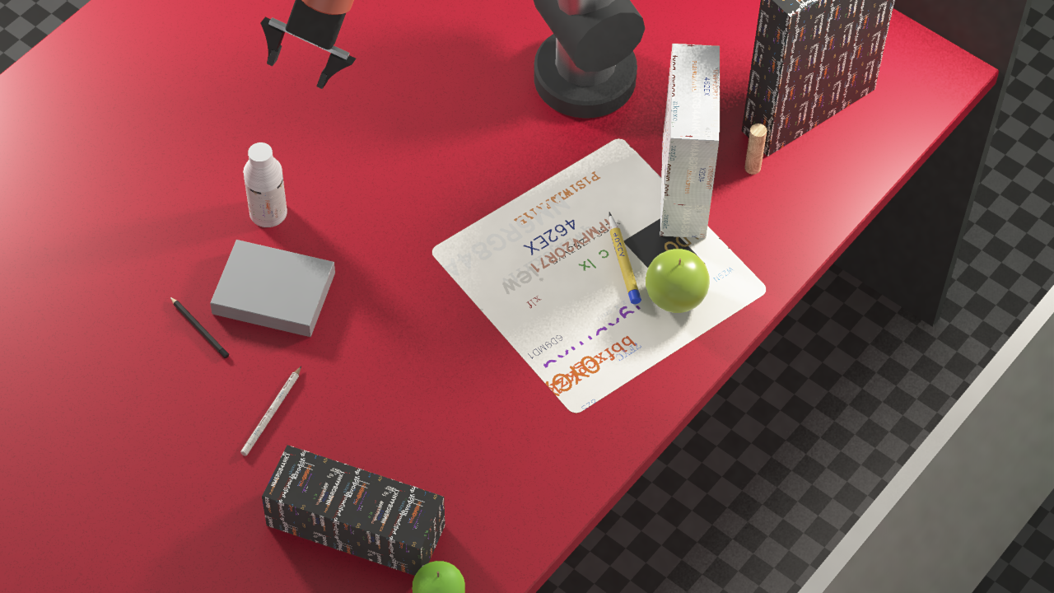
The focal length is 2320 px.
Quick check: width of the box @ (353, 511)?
My estimate is 0.3 ft.
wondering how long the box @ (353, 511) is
Best guess, 0.7 ft.
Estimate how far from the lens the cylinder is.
It's roughly 9.9 ft from the lens.
